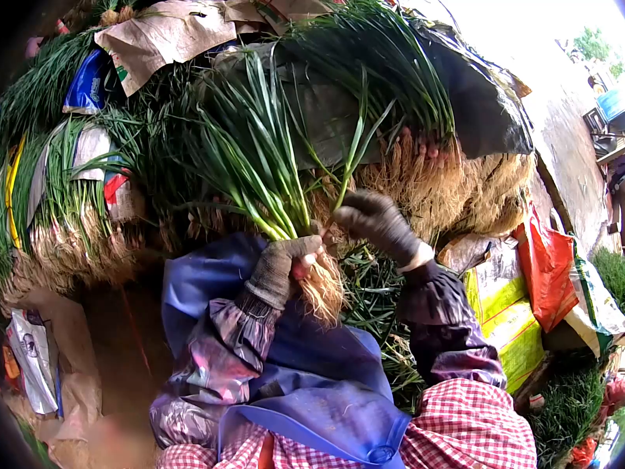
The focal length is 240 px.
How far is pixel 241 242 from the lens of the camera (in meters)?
0.352

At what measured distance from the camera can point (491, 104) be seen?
12.71 inches

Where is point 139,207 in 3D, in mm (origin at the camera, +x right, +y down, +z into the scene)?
(-490, -77, 546)

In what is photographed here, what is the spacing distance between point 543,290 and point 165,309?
156.1 cm

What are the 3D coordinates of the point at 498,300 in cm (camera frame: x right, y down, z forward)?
(86.1, 31.0, 83.9)

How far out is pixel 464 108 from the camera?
356 millimetres

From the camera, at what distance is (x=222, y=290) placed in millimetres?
321

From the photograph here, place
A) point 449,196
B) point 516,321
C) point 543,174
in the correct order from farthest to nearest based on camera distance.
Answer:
1. point 543,174
2. point 516,321
3. point 449,196

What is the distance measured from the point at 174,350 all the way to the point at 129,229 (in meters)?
0.425

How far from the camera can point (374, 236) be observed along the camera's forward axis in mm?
309

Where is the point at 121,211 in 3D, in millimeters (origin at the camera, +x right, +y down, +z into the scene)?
(-517, -62, 495)

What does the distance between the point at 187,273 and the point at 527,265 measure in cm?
140.0

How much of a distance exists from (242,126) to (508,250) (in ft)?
3.990

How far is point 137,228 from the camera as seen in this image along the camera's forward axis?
1.822 feet

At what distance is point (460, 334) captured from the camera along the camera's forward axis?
26.2 centimetres

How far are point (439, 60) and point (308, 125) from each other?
0.315 m

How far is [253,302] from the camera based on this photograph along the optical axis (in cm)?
29.0

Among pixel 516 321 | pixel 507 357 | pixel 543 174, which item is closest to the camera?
pixel 507 357

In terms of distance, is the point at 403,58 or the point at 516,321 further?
the point at 516,321

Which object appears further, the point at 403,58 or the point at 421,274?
the point at 403,58

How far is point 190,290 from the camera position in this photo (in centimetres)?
31.0

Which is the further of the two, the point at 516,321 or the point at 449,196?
the point at 516,321

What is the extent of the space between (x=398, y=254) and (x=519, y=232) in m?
1.125
